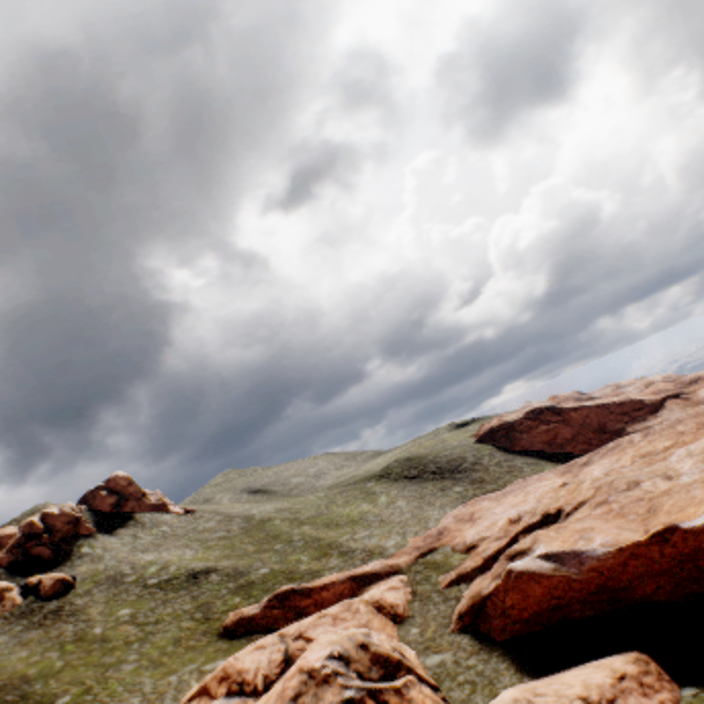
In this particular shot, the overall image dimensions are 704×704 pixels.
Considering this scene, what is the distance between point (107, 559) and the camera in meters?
76.5

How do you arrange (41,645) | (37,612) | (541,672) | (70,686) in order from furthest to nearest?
(37,612)
(41,645)
(70,686)
(541,672)

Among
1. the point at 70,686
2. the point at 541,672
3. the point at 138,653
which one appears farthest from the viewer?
the point at 138,653

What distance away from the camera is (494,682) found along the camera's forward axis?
41.4 meters

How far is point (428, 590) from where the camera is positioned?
56.4 m

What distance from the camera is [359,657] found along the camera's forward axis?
4013cm

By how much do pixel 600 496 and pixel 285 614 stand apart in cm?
2980

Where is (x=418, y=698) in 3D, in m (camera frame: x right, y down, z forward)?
(4.14, 21.77, 38.06)

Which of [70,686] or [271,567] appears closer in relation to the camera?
[70,686]

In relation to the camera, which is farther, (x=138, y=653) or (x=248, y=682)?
(x=138, y=653)

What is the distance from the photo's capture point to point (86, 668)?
178 ft

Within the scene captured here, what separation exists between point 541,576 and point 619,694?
1087 centimetres

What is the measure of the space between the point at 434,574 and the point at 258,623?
16.8 m

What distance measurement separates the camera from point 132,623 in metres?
61.8

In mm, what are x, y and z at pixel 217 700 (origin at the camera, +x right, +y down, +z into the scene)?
(-9525, 25023, 43715)

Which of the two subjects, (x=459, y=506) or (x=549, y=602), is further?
(x=459, y=506)

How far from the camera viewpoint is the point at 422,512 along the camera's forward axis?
7648 cm

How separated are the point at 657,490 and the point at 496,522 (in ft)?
55.6

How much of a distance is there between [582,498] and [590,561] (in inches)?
468

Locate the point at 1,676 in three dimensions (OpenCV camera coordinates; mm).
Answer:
(-31313, 29281, 55572)

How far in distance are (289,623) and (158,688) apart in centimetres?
1244

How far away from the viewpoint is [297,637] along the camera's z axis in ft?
162

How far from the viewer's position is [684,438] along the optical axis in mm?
67280
